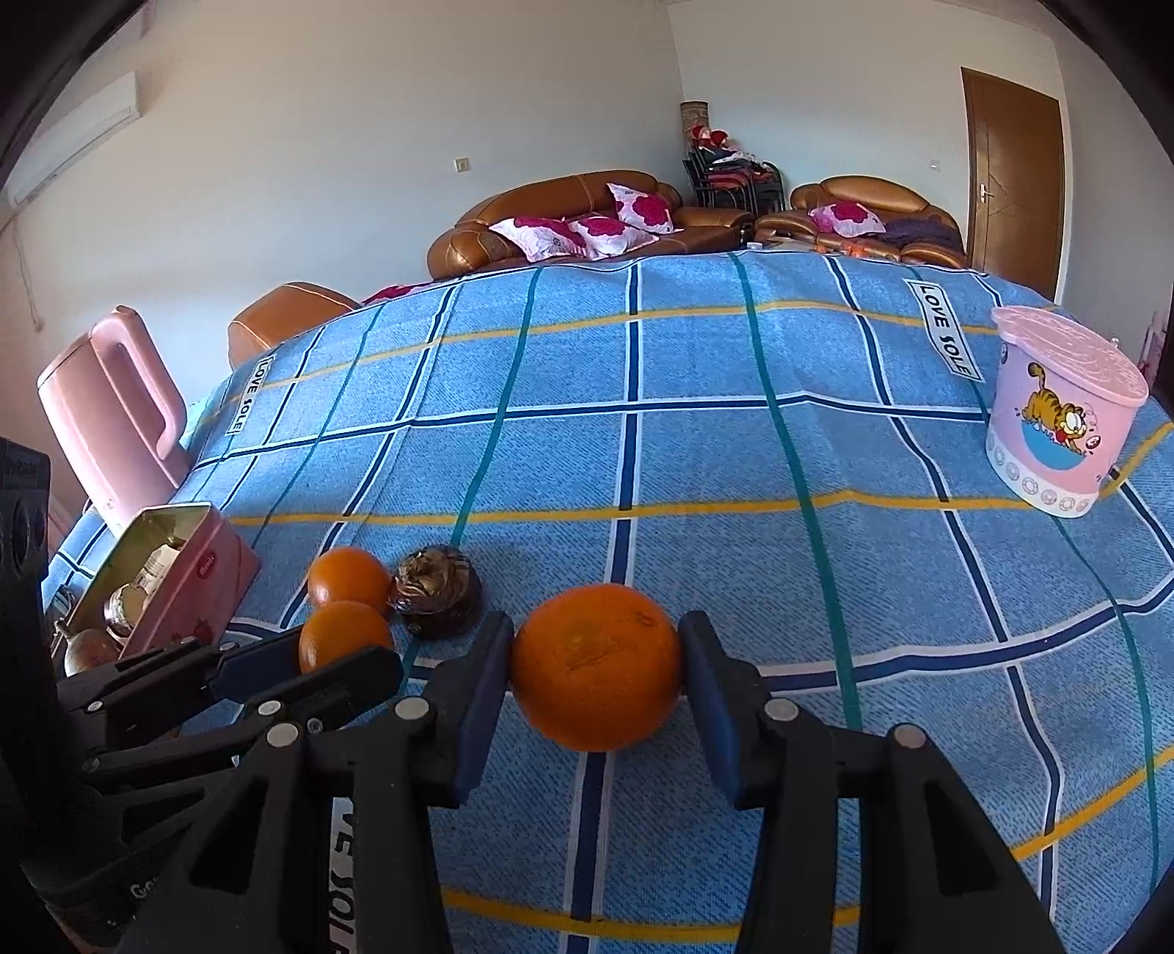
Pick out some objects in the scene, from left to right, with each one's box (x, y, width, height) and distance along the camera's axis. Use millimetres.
- brown leather sofa: [227, 282, 133, 86]; 949 mm
- brown leather sofa: [427, 170, 327, 110]; 1996 mm
- pink floral pillow: [489, 216, 98, 47]; 1926 mm
- pink floral pillow: [567, 214, 90, 47]; 2102 mm
- pink floral pillow: [608, 183, 66, 51]; 2430 mm
- brown leather sofa: [755, 175, 213, 93]; 2162 mm
- pink floral pillow: [809, 201, 77, 37]; 2193 mm

